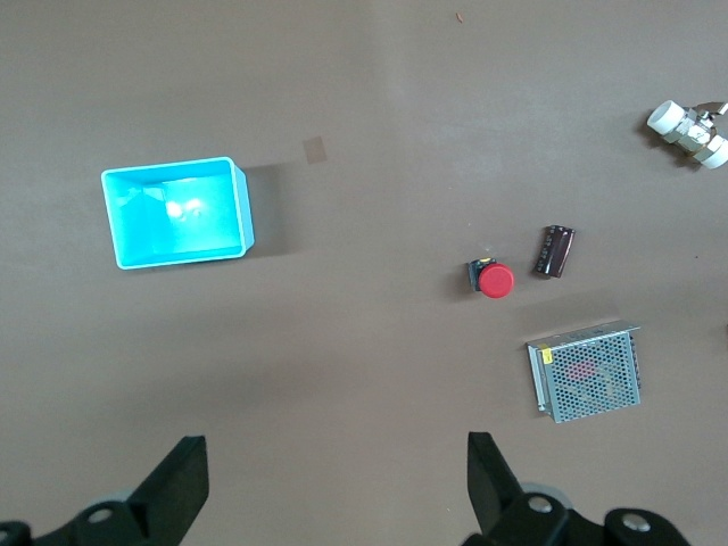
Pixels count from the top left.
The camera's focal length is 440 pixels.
Operator: Checking: how far is pixel 42,44 from my camera right now in meters?
Robot: Around 0.517 metres
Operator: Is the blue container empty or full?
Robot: Empty
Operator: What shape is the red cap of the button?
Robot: The red cap is round.
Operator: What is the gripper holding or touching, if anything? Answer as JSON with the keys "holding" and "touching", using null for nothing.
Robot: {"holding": null, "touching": null}
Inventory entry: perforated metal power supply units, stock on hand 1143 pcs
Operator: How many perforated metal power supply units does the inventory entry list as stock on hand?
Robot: The inventory entry lists 1143 pcs on hand.
Operator: What's the z-distance of the cyan bin at 245,205 from the camera in meters?
Robot: Around 0.511 metres
